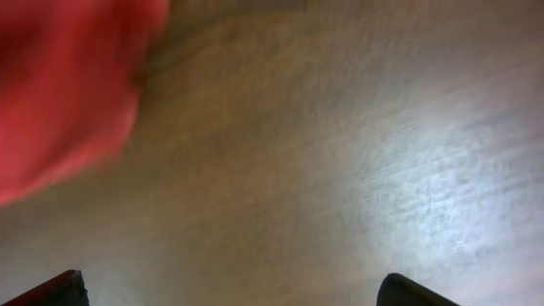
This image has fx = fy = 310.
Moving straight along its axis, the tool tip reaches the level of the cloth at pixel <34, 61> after 12.1 cm.
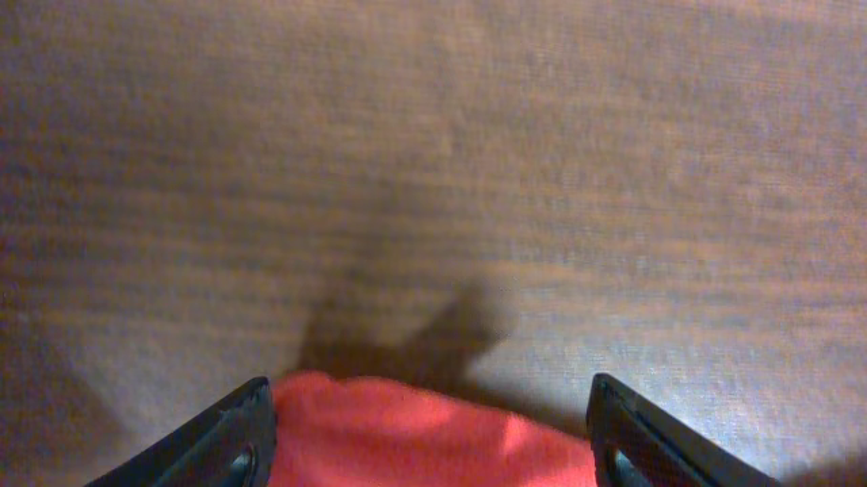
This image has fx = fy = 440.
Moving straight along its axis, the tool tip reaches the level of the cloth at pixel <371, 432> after 0.6 cm.
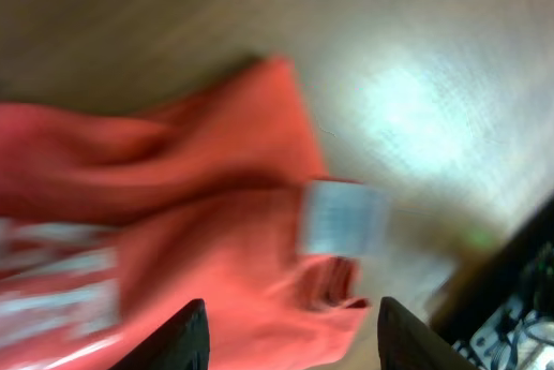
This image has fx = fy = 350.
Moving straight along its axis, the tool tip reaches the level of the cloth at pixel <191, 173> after 9.7 cm.
